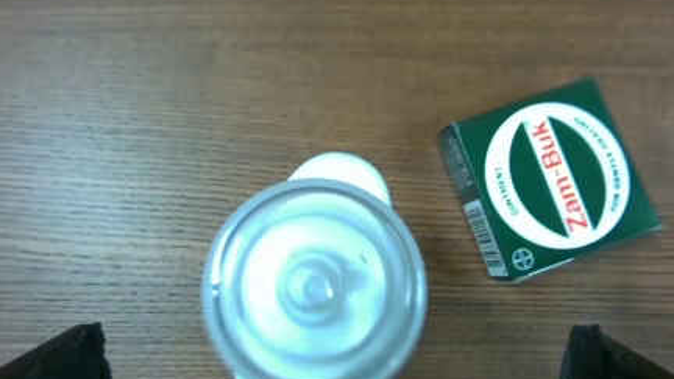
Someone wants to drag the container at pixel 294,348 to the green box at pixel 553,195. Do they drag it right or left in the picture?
Right.
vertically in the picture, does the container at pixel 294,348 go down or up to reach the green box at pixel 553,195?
Up.
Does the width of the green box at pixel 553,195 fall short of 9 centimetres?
Yes.
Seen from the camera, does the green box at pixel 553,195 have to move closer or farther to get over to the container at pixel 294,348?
Closer.
